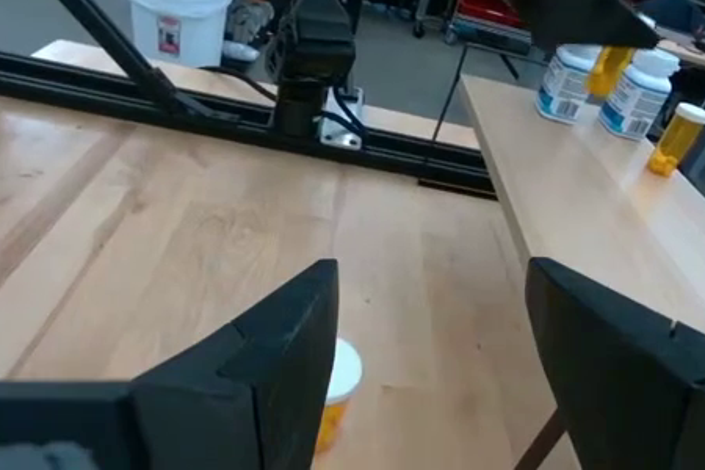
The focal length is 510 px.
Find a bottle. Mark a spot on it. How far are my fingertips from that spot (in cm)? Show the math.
Where the fingertips would meet: pixel (431, 277), depth ~ 10.9 cm
Bottle: pixel (633, 107), depth ~ 48.5 cm
Ahead = object depth - fingertip depth = 48.5 - 10.9 = 37.6 cm
Right of the fingertips ~ 23.1 cm
Down from the fingertips ~ -9.9 cm
Distance = sqrt(ahead**2 + right**2 + down**2) = sqrt(37.6**2 + 23.1**2 + (-9.9)**2) = 45.2 cm
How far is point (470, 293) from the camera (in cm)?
47.7
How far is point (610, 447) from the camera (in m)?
0.07
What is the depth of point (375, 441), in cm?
33.3
